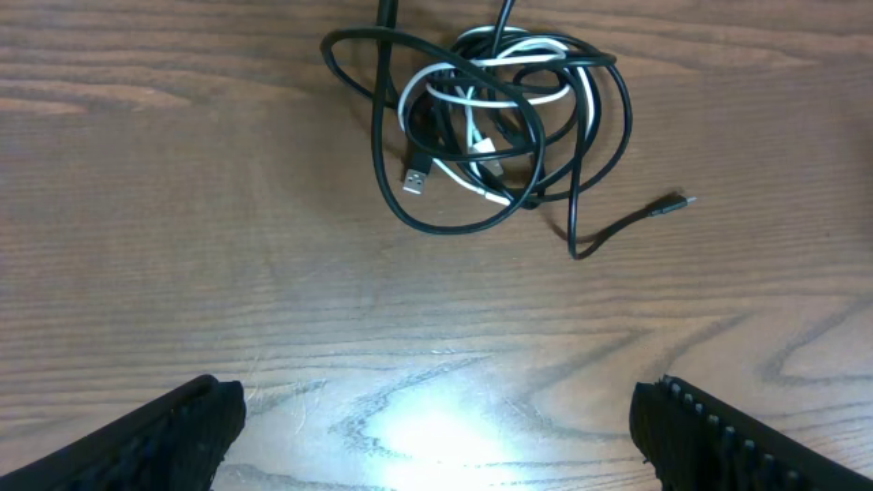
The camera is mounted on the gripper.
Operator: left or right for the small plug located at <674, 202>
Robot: right
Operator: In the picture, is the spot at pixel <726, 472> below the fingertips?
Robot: yes
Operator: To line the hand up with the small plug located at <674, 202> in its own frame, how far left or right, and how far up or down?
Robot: 163 millimeters right, 36 millimeters down
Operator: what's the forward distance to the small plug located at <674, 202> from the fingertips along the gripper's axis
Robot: 219 millimeters
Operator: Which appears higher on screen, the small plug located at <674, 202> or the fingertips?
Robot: the small plug located at <674, 202>
